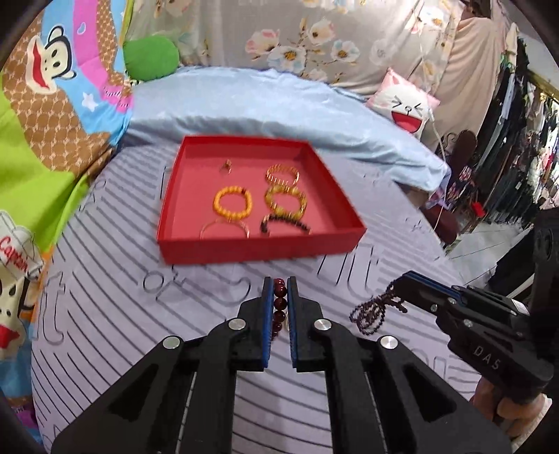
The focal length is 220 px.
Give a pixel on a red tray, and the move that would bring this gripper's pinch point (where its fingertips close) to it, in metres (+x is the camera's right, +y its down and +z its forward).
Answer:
(251, 247), offset (-0.030, -0.013, 0.093)

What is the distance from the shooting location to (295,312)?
0.086 m

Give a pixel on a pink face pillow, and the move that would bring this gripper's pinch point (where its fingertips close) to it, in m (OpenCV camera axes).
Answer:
(406, 105), offset (0.711, -0.717, 0.776)

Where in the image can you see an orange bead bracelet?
[233,203]

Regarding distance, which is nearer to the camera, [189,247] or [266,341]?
[266,341]

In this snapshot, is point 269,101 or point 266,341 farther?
point 269,101

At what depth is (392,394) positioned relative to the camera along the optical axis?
4.3 centimetres

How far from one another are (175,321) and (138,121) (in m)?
0.481

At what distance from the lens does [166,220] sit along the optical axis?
0.223m

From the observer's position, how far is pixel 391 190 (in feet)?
1.476

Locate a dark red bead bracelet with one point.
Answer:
(279, 307)

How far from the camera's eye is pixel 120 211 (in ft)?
0.826

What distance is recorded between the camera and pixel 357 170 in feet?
1.549

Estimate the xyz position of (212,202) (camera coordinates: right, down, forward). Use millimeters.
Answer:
(-97, -35, 299)

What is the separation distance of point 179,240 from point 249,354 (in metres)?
0.154

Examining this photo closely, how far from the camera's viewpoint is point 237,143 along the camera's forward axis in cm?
37.1

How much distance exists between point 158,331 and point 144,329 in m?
0.015

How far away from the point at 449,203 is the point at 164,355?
5.604ft

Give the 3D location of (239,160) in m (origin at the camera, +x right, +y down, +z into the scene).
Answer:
(-0.077, -0.125, 0.389)

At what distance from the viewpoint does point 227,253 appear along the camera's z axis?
0.733 ft

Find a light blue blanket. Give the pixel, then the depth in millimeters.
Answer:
[261, 105], 570 millimeters

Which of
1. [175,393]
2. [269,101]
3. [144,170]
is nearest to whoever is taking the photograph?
[175,393]
